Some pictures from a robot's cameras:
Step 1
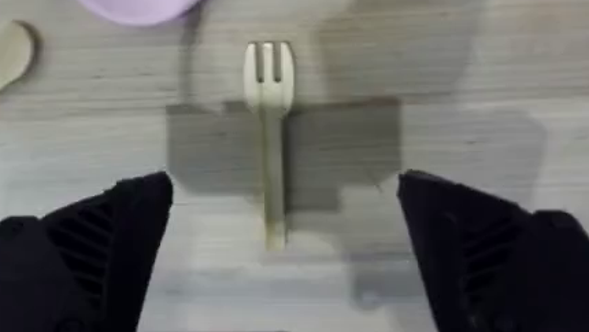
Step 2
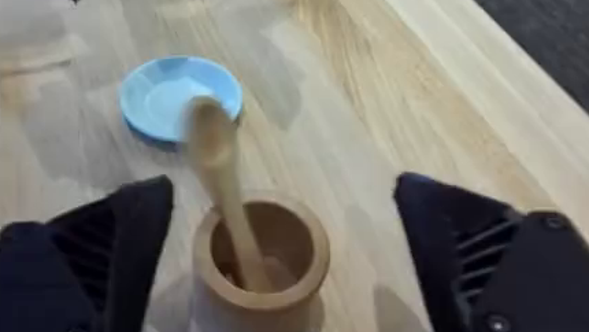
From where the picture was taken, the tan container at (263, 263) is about 24.9 cm away.
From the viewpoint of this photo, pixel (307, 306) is 21.8 cm away.
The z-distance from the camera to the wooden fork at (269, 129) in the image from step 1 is 25.7 cm.
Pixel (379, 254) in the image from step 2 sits 28.7 cm from the camera.
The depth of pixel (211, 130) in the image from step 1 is 26.1 cm.
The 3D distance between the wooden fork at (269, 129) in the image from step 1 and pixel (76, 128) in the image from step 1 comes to 10.4 cm.
